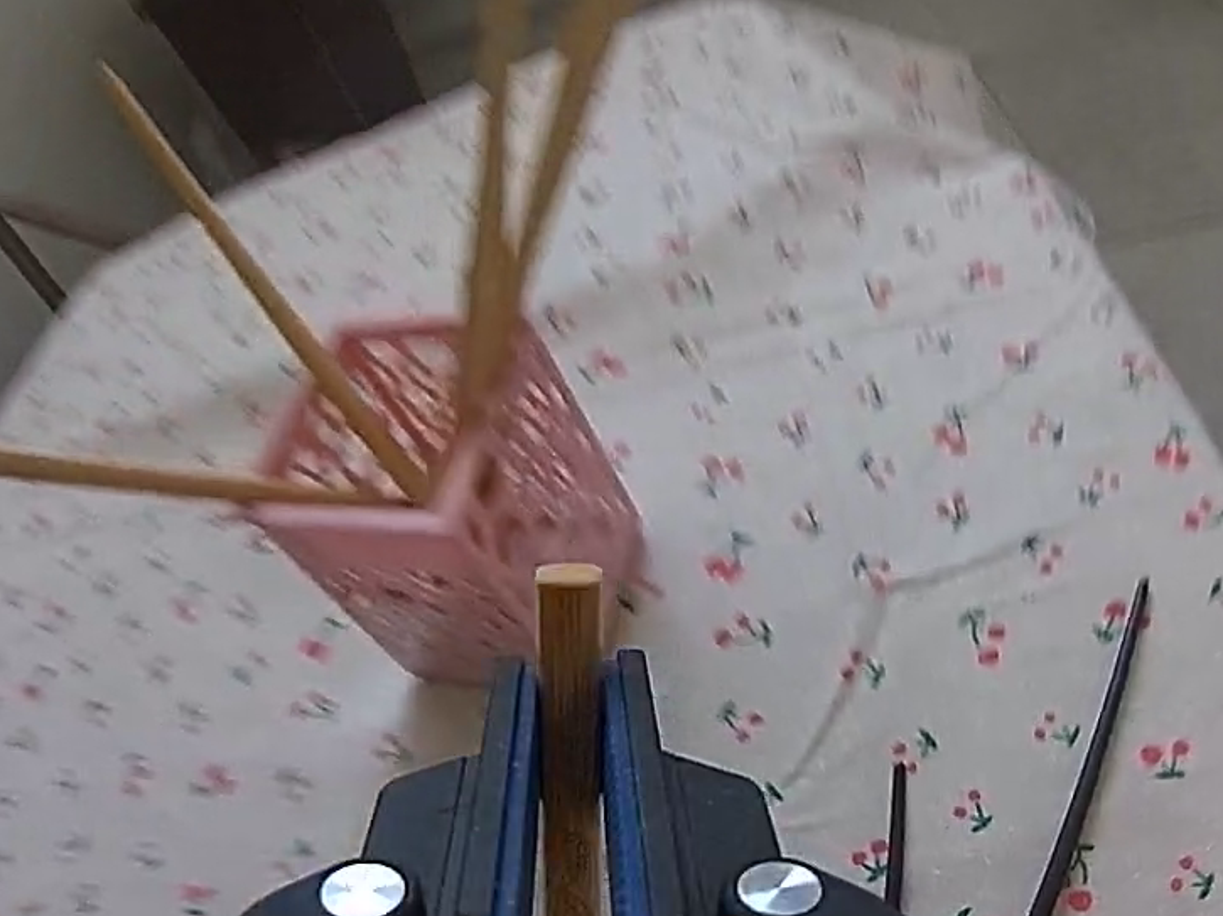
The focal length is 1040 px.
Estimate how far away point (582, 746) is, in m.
0.113
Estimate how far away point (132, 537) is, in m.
0.448
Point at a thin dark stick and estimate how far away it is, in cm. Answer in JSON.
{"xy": [1090, 780], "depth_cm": 24.1}
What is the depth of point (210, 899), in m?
0.311
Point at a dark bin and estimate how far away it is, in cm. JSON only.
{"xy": [274, 19], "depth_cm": 95.7}
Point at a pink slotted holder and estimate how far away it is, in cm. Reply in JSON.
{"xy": [434, 582], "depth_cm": 27.6}
